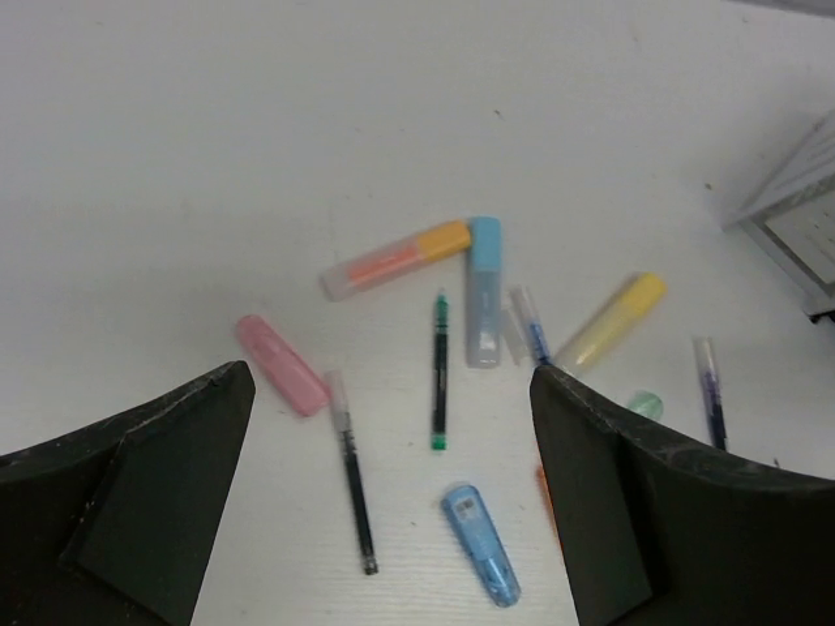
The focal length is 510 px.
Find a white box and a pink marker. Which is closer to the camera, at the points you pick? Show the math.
White box: at (796, 196), depth ≈ 39.8 cm
Pink marker: at (281, 367), depth ≈ 35.9 cm
Depths: 35.9 < 39.8
Closer: pink marker
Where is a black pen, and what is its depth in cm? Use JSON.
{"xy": [351, 472], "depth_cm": 35.6}
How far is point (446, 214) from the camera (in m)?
0.419
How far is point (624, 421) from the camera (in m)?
0.097
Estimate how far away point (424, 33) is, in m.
0.457
